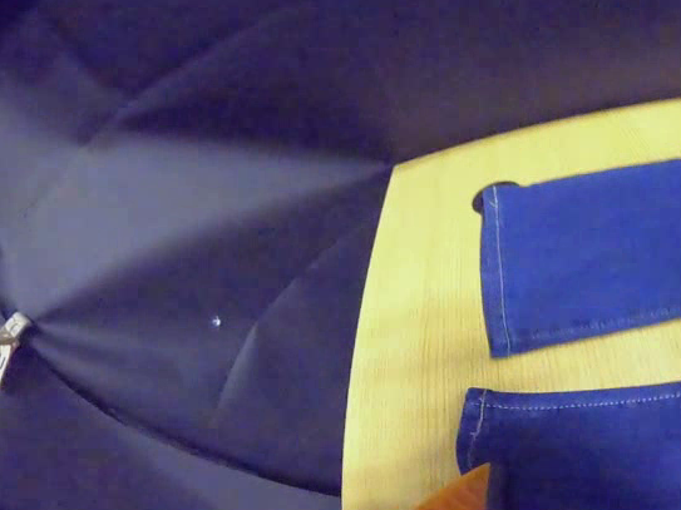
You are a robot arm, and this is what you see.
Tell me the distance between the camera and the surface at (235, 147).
The distance from the camera to the surface at (235, 147) is 44.7 centimetres.
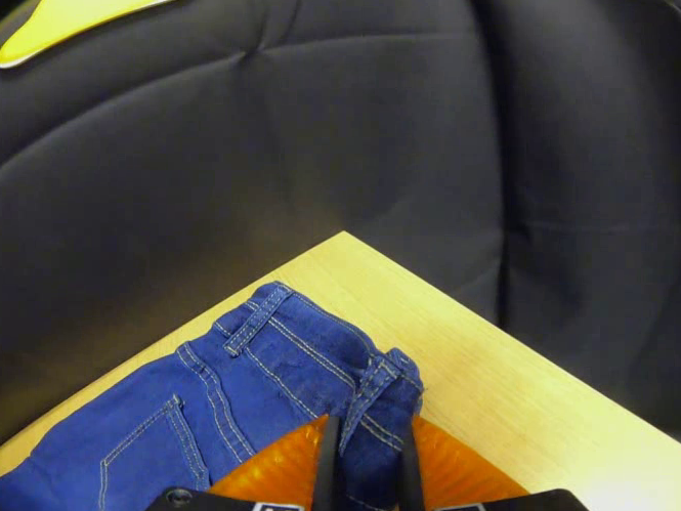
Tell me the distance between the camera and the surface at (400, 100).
The distance from the camera to the surface at (400, 100) is 29.5 centimetres.
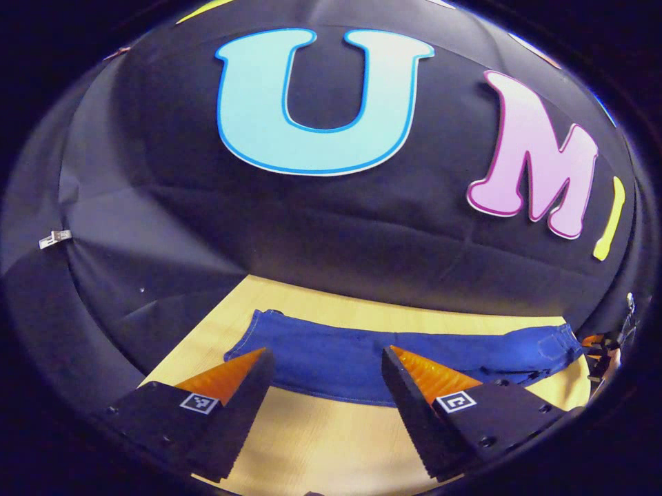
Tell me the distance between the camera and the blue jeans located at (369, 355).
The distance from the camera to the blue jeans located at (369, 355) is 37.3 centimetres.
